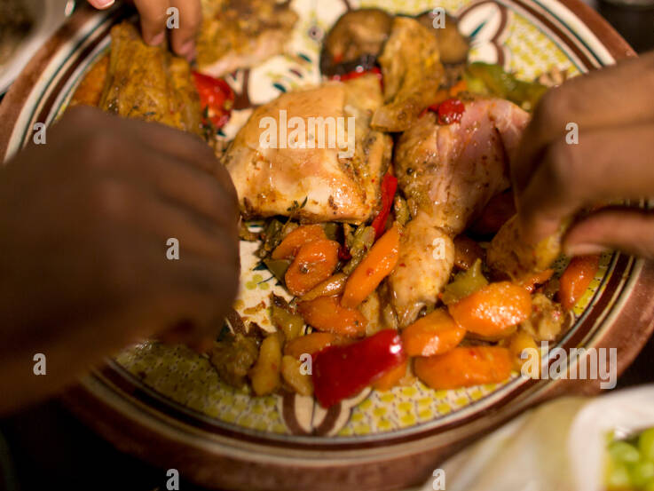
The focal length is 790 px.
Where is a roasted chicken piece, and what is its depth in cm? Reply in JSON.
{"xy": [448, 192], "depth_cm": 44.8}
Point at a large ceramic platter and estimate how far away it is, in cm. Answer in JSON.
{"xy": [366, 424], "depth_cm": 37.9}
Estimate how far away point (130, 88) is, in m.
0.477
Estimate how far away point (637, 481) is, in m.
0.347
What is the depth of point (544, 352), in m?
0.394
